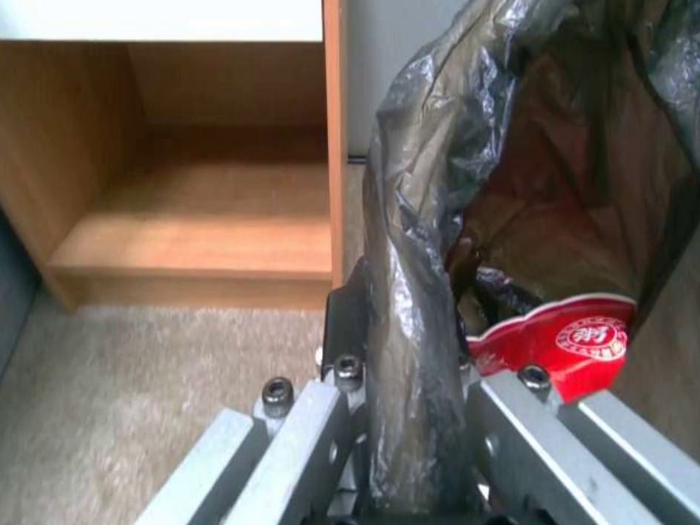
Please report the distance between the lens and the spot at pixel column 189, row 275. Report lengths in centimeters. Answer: It's roughly 47.6 cm from the lens.
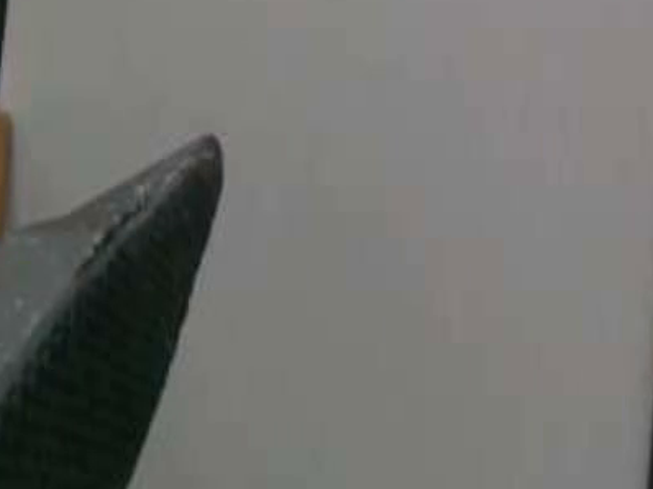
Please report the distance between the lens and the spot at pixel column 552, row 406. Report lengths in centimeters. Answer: It's roughly 58.1 cm from the lens.
